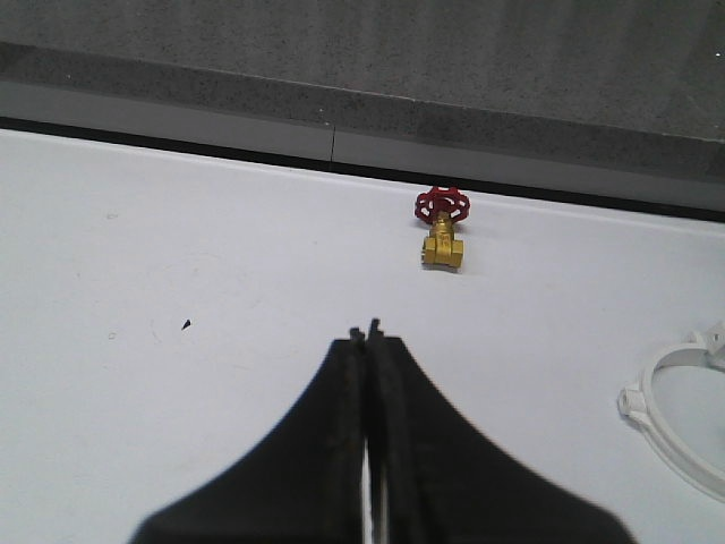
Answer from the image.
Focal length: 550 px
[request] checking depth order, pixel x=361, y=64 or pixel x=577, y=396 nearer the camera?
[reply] pixel x=577, y=396
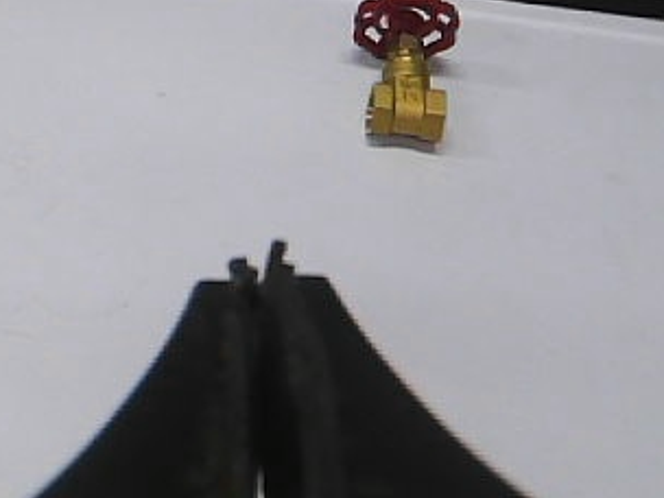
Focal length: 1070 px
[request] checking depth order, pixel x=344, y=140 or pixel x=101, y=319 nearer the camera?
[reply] pixel x=101, y=319
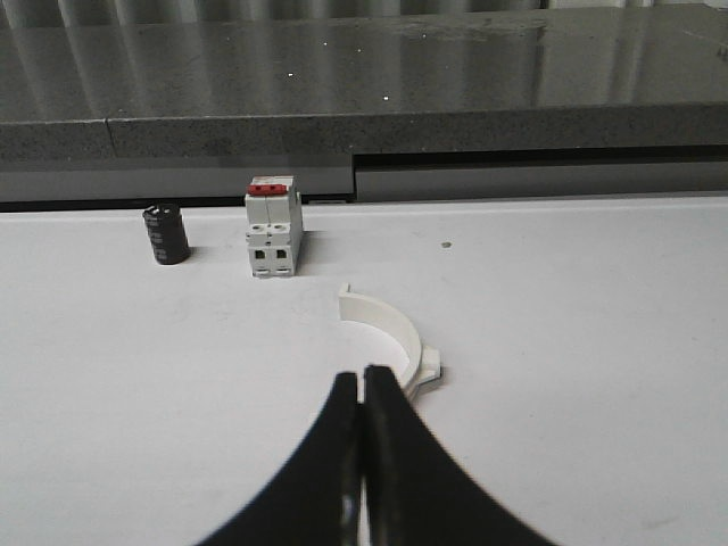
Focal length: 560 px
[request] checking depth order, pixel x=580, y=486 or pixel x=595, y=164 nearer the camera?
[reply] pixel x=580, y=486
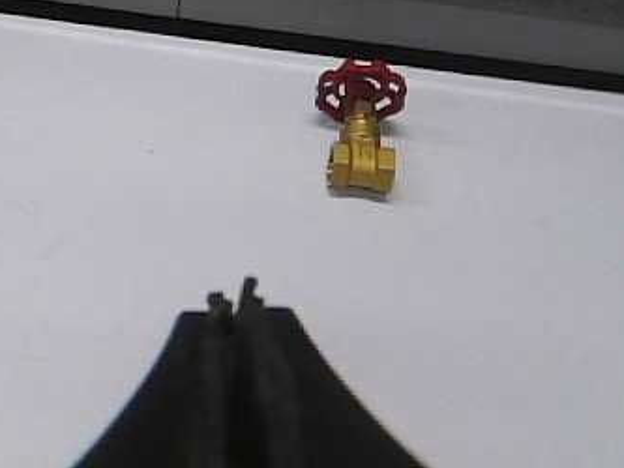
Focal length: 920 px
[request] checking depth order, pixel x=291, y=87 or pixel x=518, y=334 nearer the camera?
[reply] pixel x=518, y=334
